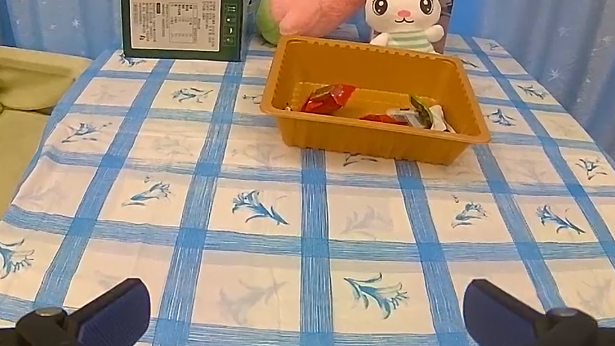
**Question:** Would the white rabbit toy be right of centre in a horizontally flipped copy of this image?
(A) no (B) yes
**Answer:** (A)

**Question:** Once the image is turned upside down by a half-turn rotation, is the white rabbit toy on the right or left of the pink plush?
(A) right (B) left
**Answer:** (B)

